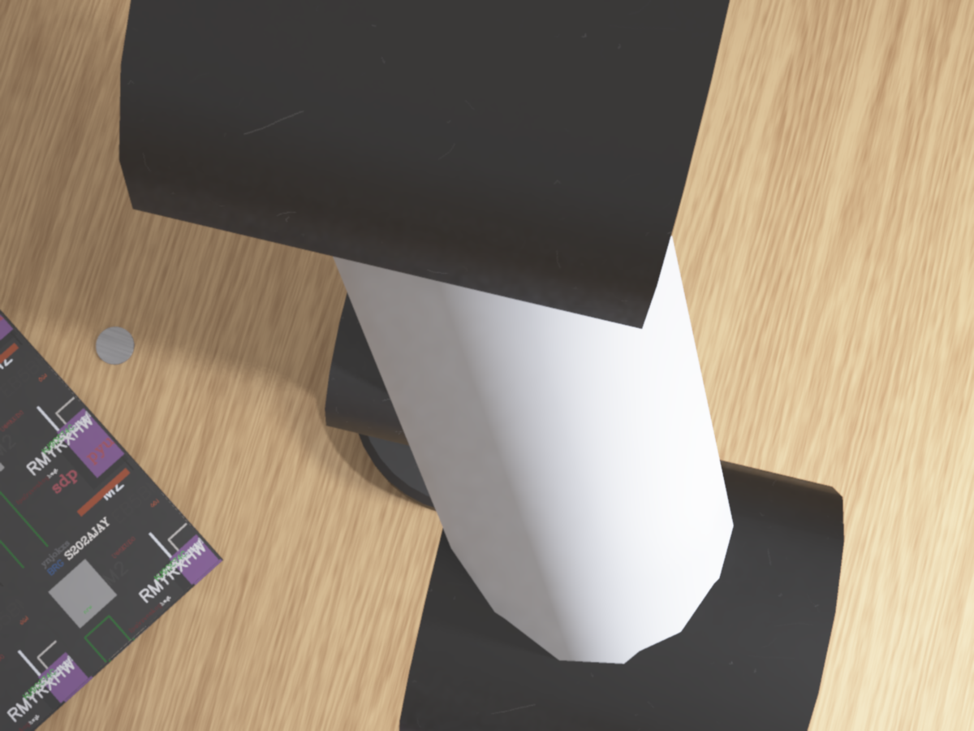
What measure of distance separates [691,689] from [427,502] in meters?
0.44

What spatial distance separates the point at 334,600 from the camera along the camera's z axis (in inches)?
35.37

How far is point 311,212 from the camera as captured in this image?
0.32m

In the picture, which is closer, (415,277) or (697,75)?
(697,75)

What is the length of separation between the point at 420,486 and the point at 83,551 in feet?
0.54

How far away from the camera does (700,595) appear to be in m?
0.44

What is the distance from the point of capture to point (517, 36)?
300 mm

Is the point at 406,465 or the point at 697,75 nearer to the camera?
the point at 697,75

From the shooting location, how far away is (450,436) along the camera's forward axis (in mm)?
386

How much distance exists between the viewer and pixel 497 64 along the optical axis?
30.1 centimetres

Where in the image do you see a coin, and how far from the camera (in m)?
(114, 345), 0.913 m

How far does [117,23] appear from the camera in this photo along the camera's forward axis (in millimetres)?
938

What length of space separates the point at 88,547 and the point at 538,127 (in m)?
0.63

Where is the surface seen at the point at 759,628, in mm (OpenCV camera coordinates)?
(63, 61, 440)

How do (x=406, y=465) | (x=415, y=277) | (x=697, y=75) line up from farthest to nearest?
(x=406, y=465) > (x=415, y=277) > (x=697, y=75)

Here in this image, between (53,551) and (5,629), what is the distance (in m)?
0.04

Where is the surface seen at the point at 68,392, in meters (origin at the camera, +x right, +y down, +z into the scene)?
(-0.200, 0.013, 0.901)

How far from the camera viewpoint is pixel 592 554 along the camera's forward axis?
40.8 cm
